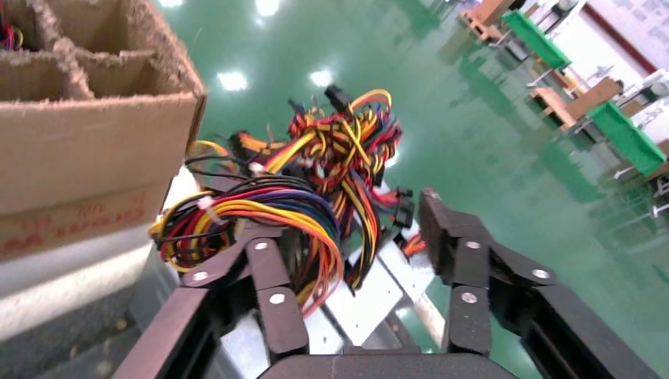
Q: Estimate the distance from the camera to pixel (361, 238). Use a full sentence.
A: Relative to the camera, pixel (361, 238) sits at a depth of 0.310 m.
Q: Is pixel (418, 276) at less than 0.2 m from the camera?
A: Nope
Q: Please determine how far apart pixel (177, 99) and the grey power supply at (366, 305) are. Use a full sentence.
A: The distance separating pixel (177, 99) and the grey power supply at (366, 305) is roughly 0.274 m.
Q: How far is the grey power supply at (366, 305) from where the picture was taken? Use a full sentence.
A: The distance between the camera and the grey power supply at (366, 305) comes out to 0.309 m.
